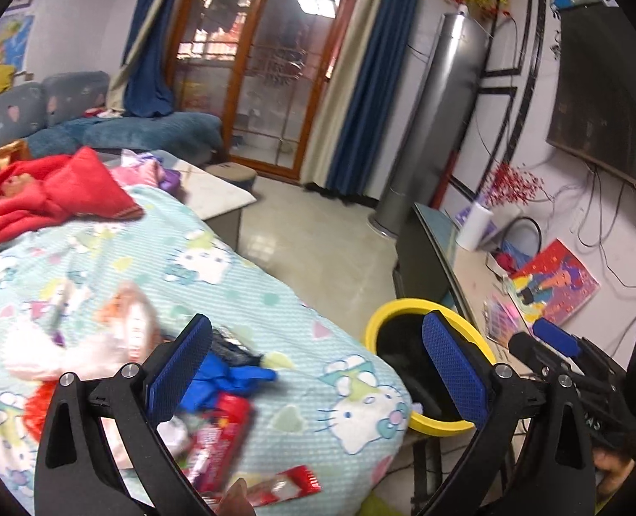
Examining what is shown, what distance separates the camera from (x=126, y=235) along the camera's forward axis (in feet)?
1.05

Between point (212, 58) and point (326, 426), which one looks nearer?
point (326, 426)

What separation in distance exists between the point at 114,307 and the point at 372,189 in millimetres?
2155

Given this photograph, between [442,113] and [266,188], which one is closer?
[442,113]

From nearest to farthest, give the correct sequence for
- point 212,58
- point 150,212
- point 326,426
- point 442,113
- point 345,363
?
1. point 326,426
2. point 345,363
3. point 150,212
4. point 442,113
5. point 212,58

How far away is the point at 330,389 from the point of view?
8.78 inches

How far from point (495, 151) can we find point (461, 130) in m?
0.49

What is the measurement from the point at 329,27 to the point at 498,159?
5.817ft

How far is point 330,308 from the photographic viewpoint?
112.8cm

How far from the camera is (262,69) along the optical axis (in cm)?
184.1

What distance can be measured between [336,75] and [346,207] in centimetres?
107.1

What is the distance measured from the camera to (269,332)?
269 mm

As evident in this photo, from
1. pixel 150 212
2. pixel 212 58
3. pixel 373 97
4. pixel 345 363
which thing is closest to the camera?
pixel 345 363

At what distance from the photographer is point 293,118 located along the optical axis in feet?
6.79

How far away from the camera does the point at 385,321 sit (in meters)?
0.43

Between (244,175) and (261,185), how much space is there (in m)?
0.52

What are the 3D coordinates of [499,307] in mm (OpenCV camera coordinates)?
(537, 153, 620)

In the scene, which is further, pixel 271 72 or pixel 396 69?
pixel 271 72

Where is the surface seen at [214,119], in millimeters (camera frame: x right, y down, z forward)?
(-885, -1172, 1849)

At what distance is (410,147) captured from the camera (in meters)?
1.57

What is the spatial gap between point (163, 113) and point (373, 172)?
6.109 feet

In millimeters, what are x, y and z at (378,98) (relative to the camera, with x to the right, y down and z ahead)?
(453, -1178, 1617)

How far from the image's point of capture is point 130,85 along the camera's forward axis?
1.42 m
